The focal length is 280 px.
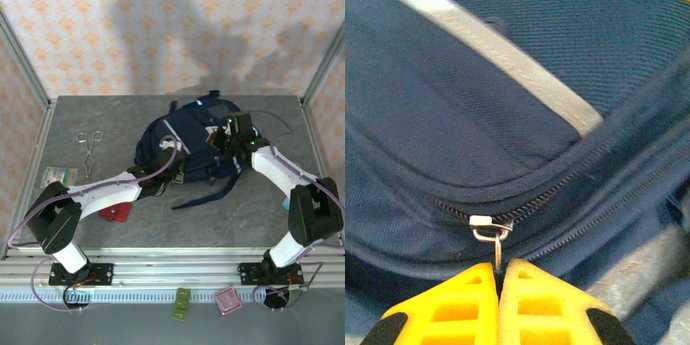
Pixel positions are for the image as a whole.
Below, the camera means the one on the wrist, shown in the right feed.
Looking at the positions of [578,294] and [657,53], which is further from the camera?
[657,53]

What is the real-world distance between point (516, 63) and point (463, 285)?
0.313 feet

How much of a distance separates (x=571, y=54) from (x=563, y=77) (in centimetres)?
1.1

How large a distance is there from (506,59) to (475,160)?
4.8 cm

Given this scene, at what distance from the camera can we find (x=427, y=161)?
12.0cm

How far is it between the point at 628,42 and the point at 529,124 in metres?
0.06

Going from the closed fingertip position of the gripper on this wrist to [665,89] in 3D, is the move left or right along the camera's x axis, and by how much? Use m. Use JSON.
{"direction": "right", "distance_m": 0.073}

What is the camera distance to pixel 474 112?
0.12 meters

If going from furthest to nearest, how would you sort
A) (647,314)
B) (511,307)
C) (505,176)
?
(647,314) → (505,176) → (511,307)

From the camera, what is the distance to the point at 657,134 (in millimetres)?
141

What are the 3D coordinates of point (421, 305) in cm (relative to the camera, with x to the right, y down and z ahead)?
(-2.2, 3.1, 6.5)

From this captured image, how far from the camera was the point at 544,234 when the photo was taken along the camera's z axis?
0.14 m

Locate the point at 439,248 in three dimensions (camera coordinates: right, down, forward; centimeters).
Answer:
(-3.5, 3.5, 12.6)

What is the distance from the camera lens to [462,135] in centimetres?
12.2

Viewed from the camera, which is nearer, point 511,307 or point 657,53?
point 511,307

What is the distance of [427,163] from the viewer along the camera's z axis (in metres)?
0.12

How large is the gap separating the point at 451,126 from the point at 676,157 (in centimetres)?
11.2

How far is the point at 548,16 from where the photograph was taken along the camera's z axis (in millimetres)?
131

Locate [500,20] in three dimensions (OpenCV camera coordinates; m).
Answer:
(-0.008, -0.069, 0.127)

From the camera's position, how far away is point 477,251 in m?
0.13

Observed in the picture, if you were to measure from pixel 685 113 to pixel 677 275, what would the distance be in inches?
5.99

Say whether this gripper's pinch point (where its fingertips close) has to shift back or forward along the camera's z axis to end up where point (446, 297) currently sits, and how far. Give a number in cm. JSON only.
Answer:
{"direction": "back", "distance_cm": 2.3}

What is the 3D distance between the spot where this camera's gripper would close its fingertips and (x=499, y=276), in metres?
0.01

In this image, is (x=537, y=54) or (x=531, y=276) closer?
(x=531, y=276)

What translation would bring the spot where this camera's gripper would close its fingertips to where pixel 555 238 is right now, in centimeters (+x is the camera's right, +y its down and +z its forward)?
(2.2, -0.4, 4.2)

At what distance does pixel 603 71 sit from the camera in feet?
0.43

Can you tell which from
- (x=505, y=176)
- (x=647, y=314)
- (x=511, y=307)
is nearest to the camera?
(x=511, y=307)
